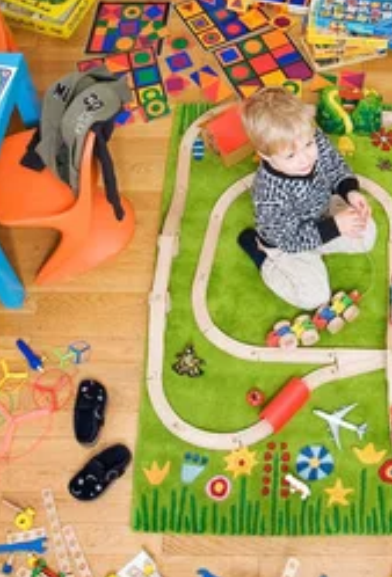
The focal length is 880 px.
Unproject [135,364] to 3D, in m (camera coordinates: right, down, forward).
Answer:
(-0.20, 0.25, 3.04)

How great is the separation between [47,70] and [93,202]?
0.90 m

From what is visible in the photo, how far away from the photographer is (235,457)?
2.83 metres

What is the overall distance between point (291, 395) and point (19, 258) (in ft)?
3.79

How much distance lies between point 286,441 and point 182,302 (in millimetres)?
613

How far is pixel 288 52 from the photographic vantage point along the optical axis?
12.0 ft

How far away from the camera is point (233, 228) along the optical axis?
324 cm

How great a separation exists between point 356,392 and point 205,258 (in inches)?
28.7

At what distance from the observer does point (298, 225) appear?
2.86 metres

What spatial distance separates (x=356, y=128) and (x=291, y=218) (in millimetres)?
748

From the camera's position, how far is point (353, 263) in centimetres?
310

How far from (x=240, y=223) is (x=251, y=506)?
1.02 m

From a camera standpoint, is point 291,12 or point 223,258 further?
point 291,12

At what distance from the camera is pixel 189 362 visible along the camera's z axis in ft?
9.81

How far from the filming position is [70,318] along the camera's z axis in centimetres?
315

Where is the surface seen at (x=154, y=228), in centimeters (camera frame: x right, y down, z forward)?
(-15, -23, 330)

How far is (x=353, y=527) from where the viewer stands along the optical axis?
268 centimetres

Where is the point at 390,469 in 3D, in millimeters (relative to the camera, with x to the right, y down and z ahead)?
(601, 551, 2735)

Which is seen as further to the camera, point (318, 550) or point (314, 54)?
point (314, 54)

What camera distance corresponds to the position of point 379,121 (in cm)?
334

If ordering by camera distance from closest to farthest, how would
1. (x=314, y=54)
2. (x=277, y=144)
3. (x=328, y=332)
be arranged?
(x=277, y=144), (x=328, y=332), (x=314, y=54)

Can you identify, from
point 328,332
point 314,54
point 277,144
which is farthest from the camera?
point 314,54

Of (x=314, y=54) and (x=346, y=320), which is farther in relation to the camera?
(x=314, y=54)
